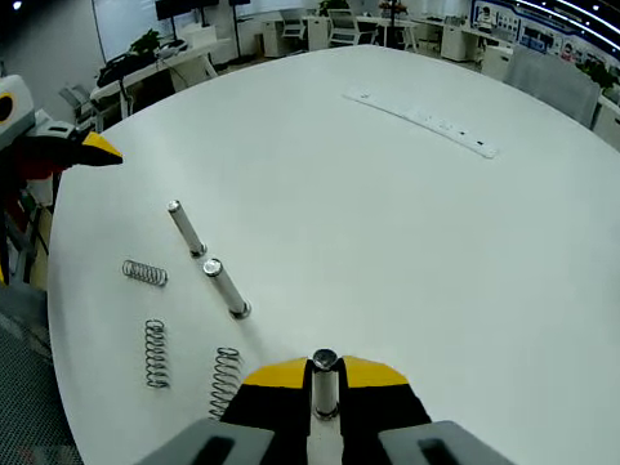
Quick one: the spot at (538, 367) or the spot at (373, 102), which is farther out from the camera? the spot at (373, 102)
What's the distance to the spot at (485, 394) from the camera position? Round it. 13 cm
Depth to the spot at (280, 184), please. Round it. 30 cm
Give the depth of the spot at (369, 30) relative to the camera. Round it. 285 cm
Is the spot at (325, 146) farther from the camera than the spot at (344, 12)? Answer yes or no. no
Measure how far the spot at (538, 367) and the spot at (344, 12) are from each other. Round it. 393 cm
